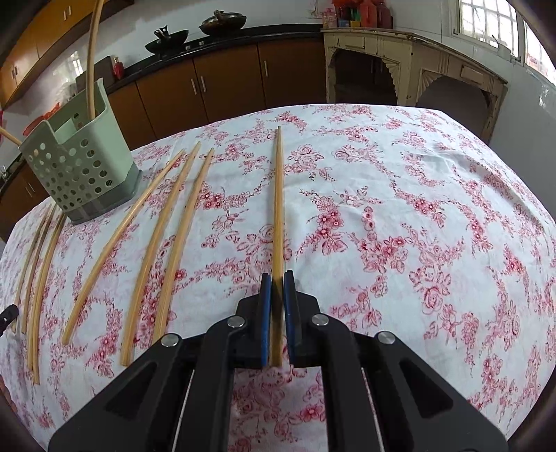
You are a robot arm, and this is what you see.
Which one is more in the foreground, pixel (432, 268) or pixel (236, 331)?
Answer:
In the depth comparison of pixel (432, 268) and pixel (236, 331), the closer one is pixel (236, 331).
Which has more distance from the camera: pixel (410, 237) or pixel (379, 160)?
Answer:
Of pixel (379, 160) and pixel (410, 237), the one farther from the camera is pixel (379, 160).
Would you say pixel (148, 302) sits under 20 cm away from the camera? (Y/N)
Answer:
Y.
Tell me how far into the scene pixel (153, 239) sits, measured from the camera.
Answer:
The estimated depth of pixel (153, 239) from the camera is 16.0 cm.
What's the as-the-crow-flies distance from pixel (432, 268) to pixel (153, 239)?
Answer:
The actual distance between pixel (432, 268) and pixel (153, 239) is close to 21.9 cm.
Give me the depth of pixel (110, 188).
Answer:
From where the picture was taken, pixel (110, 188) is about 18.3 cm away.
